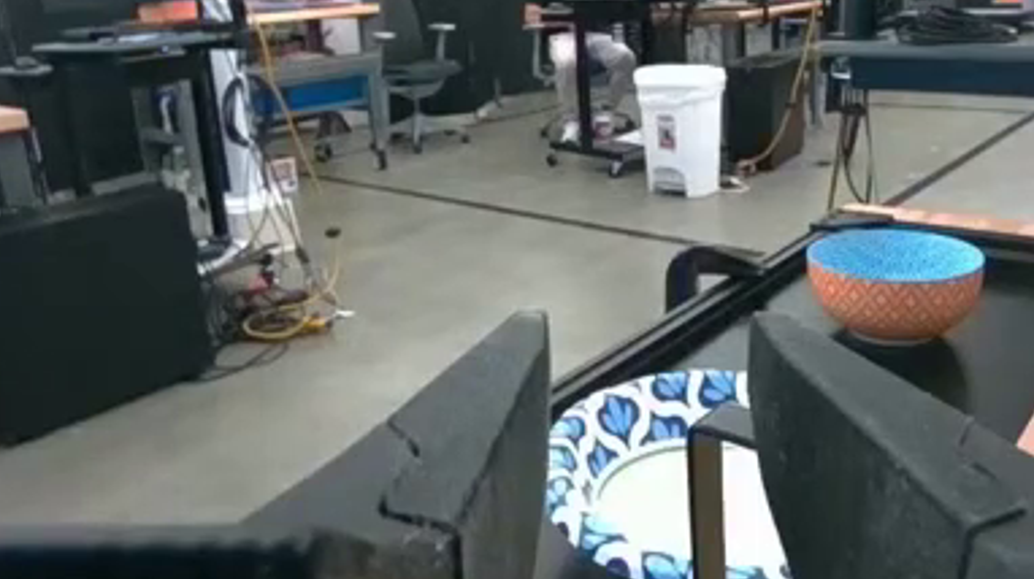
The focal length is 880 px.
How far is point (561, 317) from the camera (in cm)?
283.5
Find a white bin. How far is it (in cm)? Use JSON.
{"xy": [678, 128], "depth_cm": 398.0}
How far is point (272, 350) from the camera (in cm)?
268.0
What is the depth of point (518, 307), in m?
2.927
